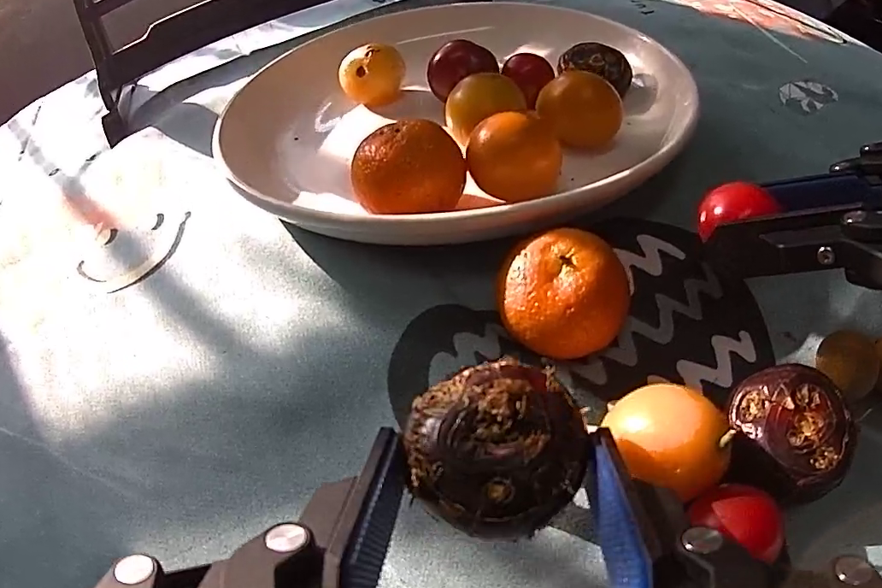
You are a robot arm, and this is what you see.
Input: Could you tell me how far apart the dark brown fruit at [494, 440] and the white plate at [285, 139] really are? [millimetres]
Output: 236 mm
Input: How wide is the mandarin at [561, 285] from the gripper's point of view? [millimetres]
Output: 43 mm
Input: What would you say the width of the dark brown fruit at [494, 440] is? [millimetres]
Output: 40 mm
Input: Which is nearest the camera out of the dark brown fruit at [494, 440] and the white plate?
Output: the dark brown fruit
